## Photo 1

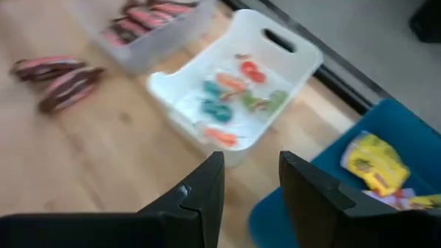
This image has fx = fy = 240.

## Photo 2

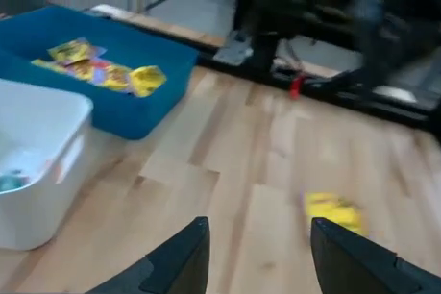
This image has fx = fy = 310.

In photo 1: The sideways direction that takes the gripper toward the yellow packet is right.
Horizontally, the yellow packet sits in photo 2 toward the right.
